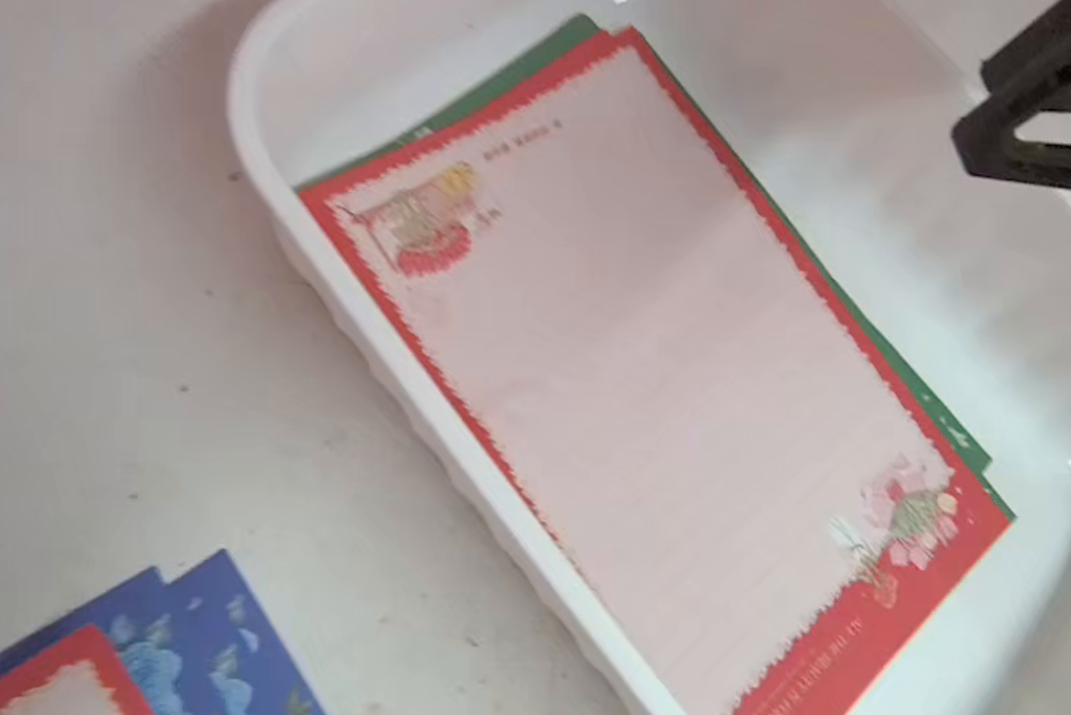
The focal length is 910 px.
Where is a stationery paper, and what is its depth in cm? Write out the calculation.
Location: (747, 475)
Endpoints: (467, 101), (891, 658)
Span in pixels = sqrt((891 - 467)^2 + (658 - 101)^2) = 700 px
Real span: about 25.5 cm
Depth = focal length * real span / span in pixels = 910 * 25.5 / 700 = 33.1 cm
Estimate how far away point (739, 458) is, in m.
0.340
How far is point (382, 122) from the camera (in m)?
0.353
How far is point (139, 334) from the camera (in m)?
0.307
